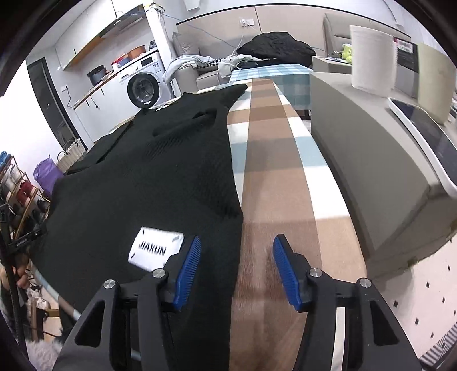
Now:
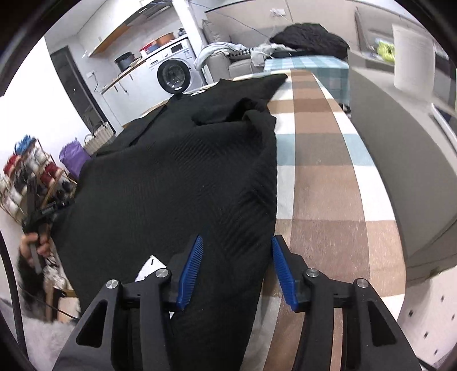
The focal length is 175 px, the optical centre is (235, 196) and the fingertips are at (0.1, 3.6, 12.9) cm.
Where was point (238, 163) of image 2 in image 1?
[197, 172]
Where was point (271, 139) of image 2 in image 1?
[227, 149]
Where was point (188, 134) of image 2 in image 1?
[153, 147]
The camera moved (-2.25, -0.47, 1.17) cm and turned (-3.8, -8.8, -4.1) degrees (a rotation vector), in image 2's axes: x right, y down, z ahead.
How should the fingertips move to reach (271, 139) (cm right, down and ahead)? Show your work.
Same point in image 1: (227, 149)
Lens distortion: too large to triangulate
Depth ≈ 17.8 cm
Right of the camera ≈ 3.8 cm
Down from the camera ≈ -6.0 cm
From the fingertips = (right, down, depth) - fingertips = (3.8, -6.0, 17.8) - (0.1, 3.6, 12.9) = (3.7, -9.6, 4.9) cm
Between the fingers? no
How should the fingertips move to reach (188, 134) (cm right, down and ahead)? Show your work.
Same point in image 1: (153, 147)
Lens distortion: too large to triangulate
Depth ≈ 23.3 cm
Right of the camera ≈ -6.8 cm
Down from the camera ≈ -8.9 cm
From the fingertips = (right, down, depth) - fingertips = (-6.8, -8.9, 23.3) - (0.1, 3.6, 12.9) = (-6.9, -12.5, 10.4) cm
Between the fingers? no
